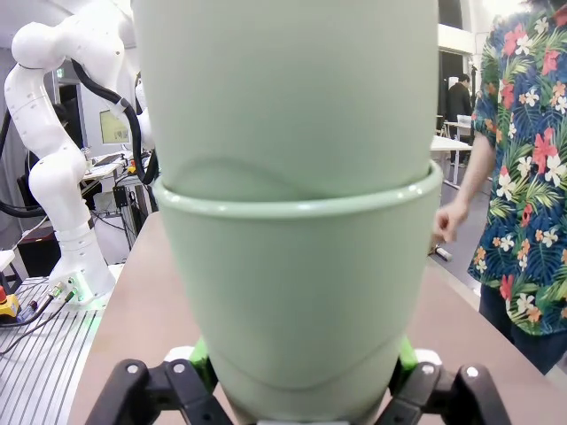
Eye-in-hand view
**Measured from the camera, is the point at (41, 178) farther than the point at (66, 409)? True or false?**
true

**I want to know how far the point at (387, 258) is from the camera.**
62 millimeters

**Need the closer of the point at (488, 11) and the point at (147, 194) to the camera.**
the point at (147, 194)

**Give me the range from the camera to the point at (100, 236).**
2330 millimeters

